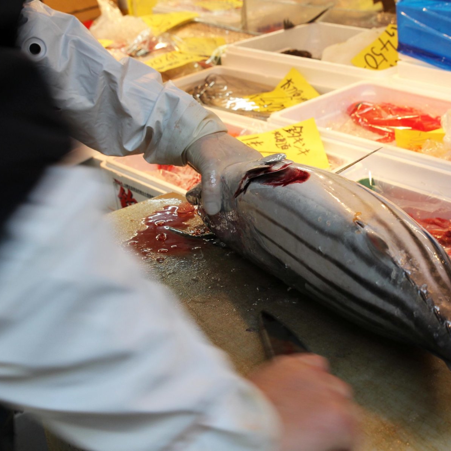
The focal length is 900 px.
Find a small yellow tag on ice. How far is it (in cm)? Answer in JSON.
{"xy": [433, 134], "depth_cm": 158.3}
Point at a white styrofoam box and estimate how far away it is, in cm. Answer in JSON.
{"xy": [447, 178], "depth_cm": 145.1}
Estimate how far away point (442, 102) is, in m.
1.742
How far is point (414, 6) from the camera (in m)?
1.792
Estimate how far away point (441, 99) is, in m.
1.739
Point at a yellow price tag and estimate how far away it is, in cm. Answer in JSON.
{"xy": [292, 143], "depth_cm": 157.1}
